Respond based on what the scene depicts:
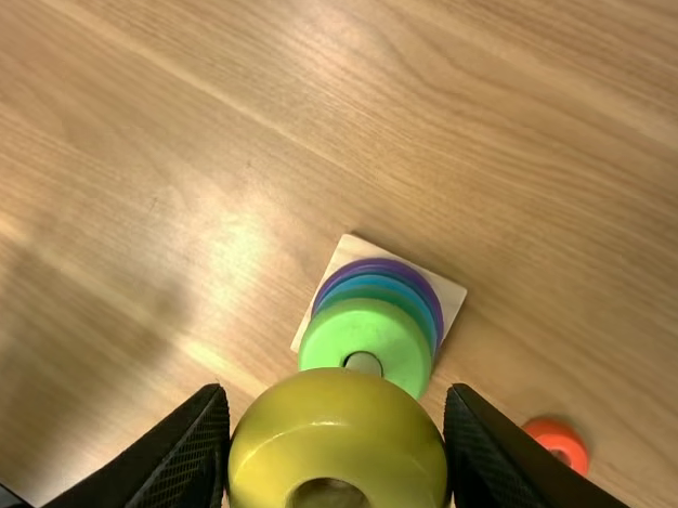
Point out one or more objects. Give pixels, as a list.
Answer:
- light green ring [366,341]
- orange ring [558,443]
- peg [364,364]
- yellow ring [337,431]

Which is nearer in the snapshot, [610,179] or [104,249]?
[610,179]

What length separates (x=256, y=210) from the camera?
287 mm

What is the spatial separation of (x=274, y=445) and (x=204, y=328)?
0.762 feet

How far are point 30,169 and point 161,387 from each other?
0.188m

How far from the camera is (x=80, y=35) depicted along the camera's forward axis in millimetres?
296

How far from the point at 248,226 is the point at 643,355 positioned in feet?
0.876

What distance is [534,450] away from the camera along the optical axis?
63mm

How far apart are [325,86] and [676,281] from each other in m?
0.252

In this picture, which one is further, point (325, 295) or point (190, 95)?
point (190, 95)

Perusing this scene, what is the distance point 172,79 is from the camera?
11.38 inches

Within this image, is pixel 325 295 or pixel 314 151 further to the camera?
pixel 314 151

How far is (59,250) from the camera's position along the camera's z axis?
0.306 meters

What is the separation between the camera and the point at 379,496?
8.0 cm

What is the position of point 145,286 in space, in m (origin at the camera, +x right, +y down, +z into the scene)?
(-0.139, 0.023, 0.299)

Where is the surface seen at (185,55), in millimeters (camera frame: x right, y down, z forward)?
(-106, -137, 287)

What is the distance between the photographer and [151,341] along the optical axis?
0.301 m

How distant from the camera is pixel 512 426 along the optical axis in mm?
71
